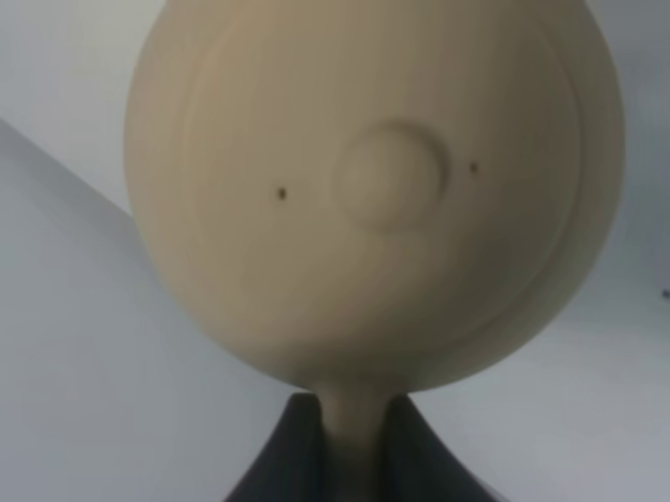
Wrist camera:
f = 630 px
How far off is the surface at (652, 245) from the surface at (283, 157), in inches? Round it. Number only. 5
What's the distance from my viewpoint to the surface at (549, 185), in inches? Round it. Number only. 4
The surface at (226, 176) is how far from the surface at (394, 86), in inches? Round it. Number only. 1
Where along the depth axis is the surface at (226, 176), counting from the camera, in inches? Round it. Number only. 4
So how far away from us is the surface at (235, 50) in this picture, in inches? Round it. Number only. 4
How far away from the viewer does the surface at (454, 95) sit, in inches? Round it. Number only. 4
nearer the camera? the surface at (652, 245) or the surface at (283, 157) surface at (283, 157)
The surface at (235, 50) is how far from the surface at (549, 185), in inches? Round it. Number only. 2
